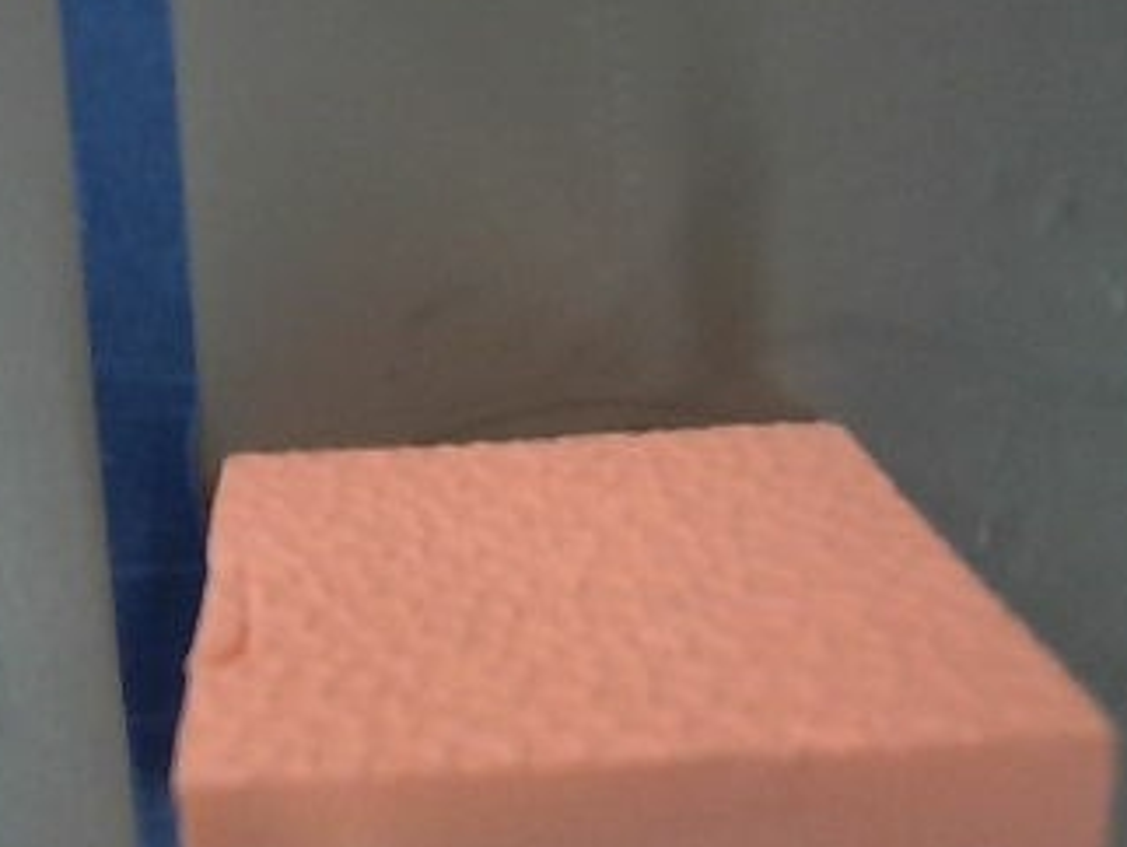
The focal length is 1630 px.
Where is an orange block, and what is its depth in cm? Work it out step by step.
Position in the image: (645, 813)
Opposite edges: (183, 819), (1104, 819)
Span in the image = 1104 - 183 = 921 px
Physical span: about 6.1 cm
Distance = focal length * physical span / span in the image = 1630 * 6.1 / 921 = 10.8 cm
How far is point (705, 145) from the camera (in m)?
0.149
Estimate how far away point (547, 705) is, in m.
0.110
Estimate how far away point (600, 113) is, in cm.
14.8
